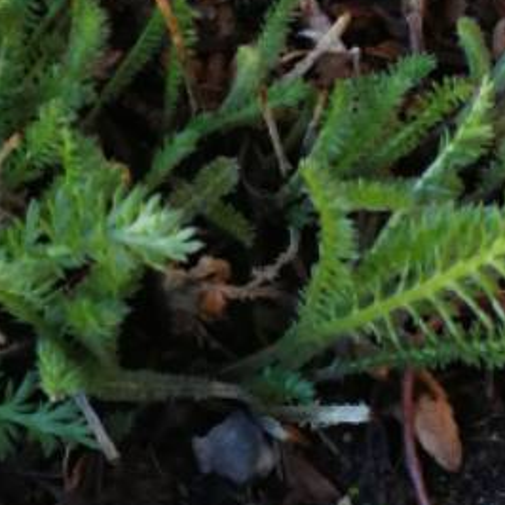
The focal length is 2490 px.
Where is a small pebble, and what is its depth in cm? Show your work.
Pixel: (234, 448)
Endpoints: (190, 445), (272, 452)
Apparent size = √((272 − 190)² + (452 − 445)²) = 82 px
Actual size ≈ 1.7 cm
Depth = focal length × actual size / apparent size = 2490 × 1.7 / 82 = 51.6 cm
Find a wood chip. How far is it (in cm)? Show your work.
Pixel: (435, 424)
Endpoints: (420, 371), (450, 471)
Apparent size = √((450 − 420)² + (471 − 371)²) = 104 px
Actual size ≈ 2.2 cm
Depth = focal length × actual size / apparent size = 2490 × 2.2 / 104 = 52.7 cm
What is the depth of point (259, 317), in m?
0.524
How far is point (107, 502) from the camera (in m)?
0.503
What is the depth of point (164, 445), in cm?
51.7
